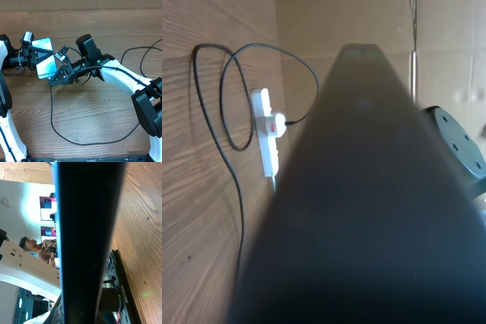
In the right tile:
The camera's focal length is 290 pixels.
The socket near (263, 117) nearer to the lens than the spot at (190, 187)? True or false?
false
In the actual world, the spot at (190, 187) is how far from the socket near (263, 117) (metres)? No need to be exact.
0.31 metres
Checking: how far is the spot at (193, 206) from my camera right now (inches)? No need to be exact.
15 inches
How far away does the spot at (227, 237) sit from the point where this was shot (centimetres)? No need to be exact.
47 centimetres
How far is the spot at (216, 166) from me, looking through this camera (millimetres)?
449 millimetres
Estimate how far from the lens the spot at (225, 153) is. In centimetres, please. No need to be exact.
49 centimetres
